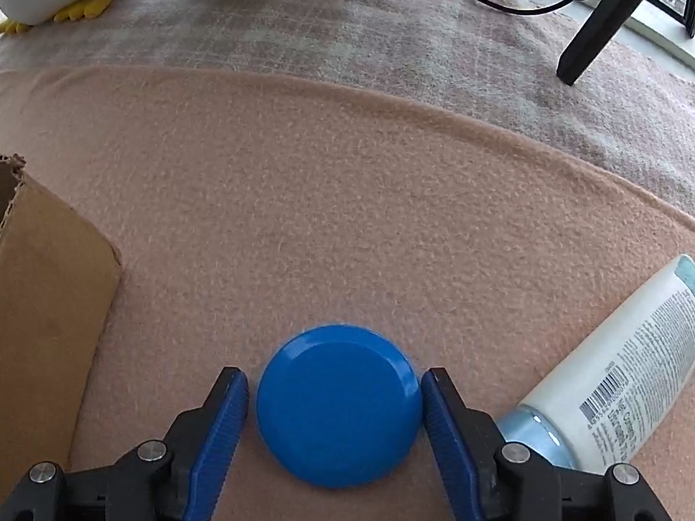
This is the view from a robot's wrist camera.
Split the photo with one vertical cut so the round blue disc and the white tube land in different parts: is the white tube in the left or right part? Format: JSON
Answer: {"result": "right"}
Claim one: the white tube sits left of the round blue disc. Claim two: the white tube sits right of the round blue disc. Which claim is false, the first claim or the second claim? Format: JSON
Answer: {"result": "the first claim"}
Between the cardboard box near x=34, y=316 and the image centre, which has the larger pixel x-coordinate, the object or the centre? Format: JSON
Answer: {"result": "the centre"}
